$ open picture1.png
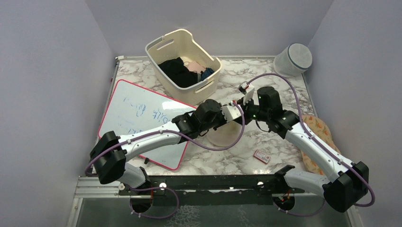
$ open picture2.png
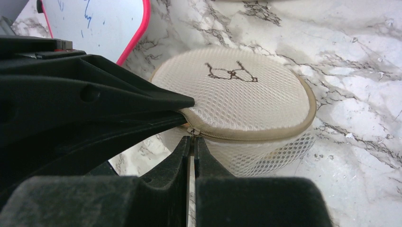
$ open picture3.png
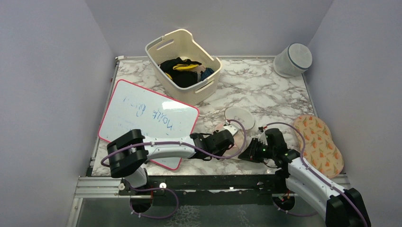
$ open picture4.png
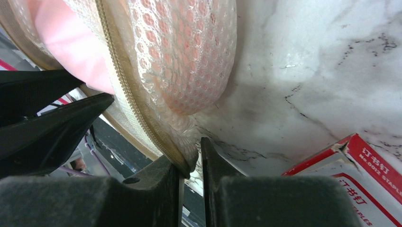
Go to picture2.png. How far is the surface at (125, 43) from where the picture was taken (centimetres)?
23.7cm.
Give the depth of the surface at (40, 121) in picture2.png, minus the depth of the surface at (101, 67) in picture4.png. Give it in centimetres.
-5.3cm.
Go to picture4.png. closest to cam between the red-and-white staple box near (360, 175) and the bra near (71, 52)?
The red-and-white staple box.
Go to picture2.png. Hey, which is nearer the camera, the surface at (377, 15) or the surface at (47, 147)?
The surface at (47, 147).
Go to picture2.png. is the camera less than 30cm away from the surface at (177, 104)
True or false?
True.
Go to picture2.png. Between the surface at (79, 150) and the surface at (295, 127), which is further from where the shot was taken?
The surface at (295, 127).
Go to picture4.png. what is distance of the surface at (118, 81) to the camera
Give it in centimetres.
7.8cm.
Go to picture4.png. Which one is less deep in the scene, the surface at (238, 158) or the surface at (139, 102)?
The surface at (139, 102).
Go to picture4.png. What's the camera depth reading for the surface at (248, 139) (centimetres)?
12.2cm.
